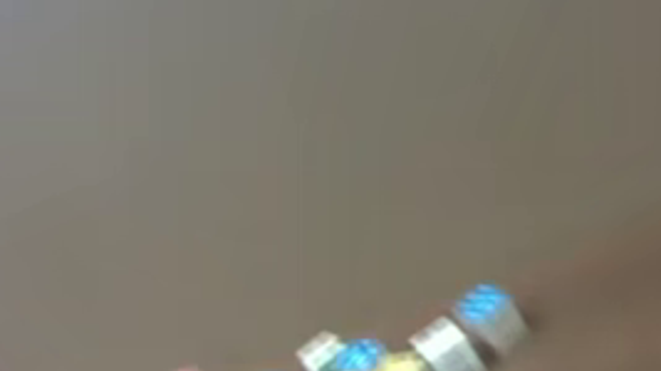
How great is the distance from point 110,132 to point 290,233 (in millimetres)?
169

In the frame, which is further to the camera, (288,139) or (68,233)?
(68,233)

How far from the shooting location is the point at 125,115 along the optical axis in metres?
0.676

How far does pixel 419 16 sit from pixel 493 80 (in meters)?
0.071

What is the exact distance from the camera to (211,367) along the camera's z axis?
0.756 meters

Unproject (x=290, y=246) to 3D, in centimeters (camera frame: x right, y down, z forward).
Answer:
(-3.2, 5.2, 68.5)

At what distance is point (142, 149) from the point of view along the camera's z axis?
27.01 inches

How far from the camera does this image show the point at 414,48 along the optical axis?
0.596 metres

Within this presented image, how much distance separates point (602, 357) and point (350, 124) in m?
0.271

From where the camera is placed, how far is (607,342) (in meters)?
0.466

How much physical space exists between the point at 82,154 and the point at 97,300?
14.5 cm

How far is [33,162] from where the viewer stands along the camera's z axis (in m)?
0.717

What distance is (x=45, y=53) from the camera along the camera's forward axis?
673 millimetres

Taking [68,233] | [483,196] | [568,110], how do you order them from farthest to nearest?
[68,233], [483,196], [568,110]

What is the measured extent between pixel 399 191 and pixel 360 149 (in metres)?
0.046

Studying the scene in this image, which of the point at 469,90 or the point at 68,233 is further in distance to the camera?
the point at 68,233

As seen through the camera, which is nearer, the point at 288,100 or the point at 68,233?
the point at 288,100

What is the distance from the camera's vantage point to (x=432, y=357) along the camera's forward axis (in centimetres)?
50.9

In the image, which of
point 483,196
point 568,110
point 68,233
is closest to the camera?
point 568,110

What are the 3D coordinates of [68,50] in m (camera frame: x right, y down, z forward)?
(-0.204, -0.104, 0.667)

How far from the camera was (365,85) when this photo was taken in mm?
616

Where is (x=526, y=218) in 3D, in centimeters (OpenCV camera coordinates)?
(15.5, 2.7, 62.3)

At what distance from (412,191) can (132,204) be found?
0.245 m
